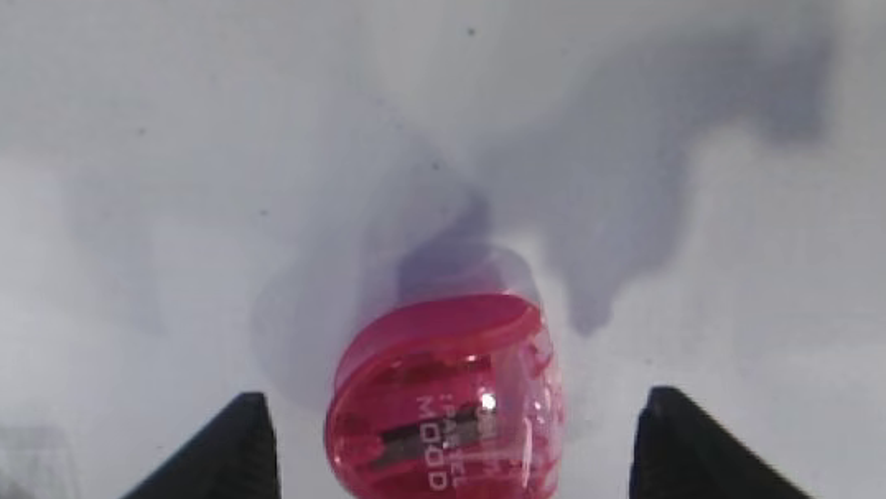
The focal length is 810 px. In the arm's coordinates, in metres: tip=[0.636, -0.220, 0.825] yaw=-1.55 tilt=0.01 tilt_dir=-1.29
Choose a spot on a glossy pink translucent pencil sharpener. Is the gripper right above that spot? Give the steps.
Glossy pink translucent pencil sharpener: at (443, 414)
Going straight down, the gripper lands at: (449, 370)
Gap right in the image ≈ 0.000 m
Gap up in the image ≈ -0.008 m
Image right, in the arm's axes = (cos(yaw), sin(yaw)) = (cos(-1.55), sin(-1.55)) = (0.021, -1.000)
Image up, in the arm's axes = (-sin(yaw), cos(yaw)) = (1.000, 0.021)
Move = gap right × image right + gap up × image up = 0.000 × (0.021, -1.000) + (-0.008) × (1.000, 0.021) = (-0.008, 0.000) m
Goal = tip + move = (0.636, -0.220) + (-0.008, 0.000) = (0.628, -0.220) m
Distance to move = √((-0.008)² + 0.000²) = 0.008 m
Lined up (within 0.02 m)? 0.008 < 0.02, so yes
